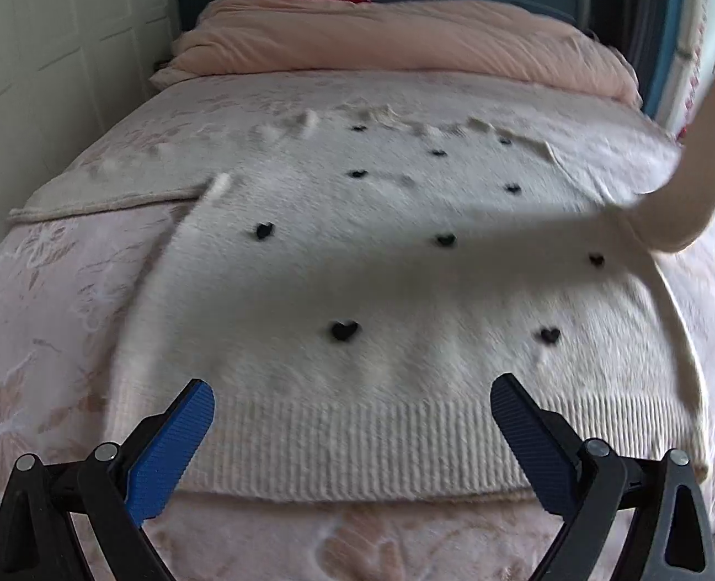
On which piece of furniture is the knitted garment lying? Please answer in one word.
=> Bed
Tell me the distance between the camera and the cream sweater at [379, 274]. Use cm.
=> 25.6
Please identify which of the folded pink duvet at [395, 42] and the spot at [251, 310] is nearest the camera.
=> spot at [251, 310]
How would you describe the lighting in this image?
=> The lighting is dim and uneven, with a soft shadow falling across the scene.
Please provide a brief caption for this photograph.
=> Garment with dark hearts laid flat
